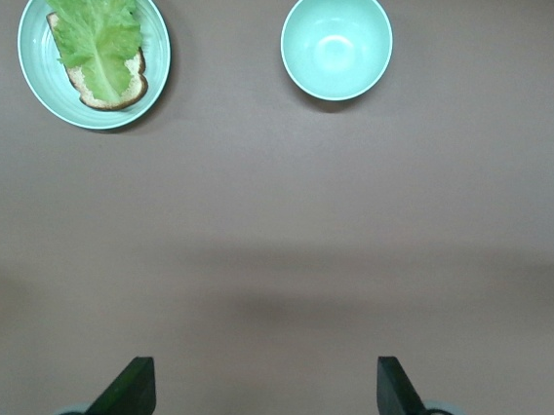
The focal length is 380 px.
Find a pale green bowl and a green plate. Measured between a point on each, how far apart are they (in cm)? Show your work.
Pale green bowl: pixel (336, 35), depth ≈ 49.2 cm
Green plate: pixel (44, 72), depth ≈ 50.7 cm
Gap across the image ≈ 39.6 cm
Depth gap = 50.7 − 49.2 = 1.5 cm
Distance = √(gap across the image² + depth gap²) = √(39.6² + 1.5²) = 39.6 cm
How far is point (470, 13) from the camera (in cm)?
49.8
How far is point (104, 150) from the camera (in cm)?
53.4
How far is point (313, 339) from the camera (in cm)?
57.0
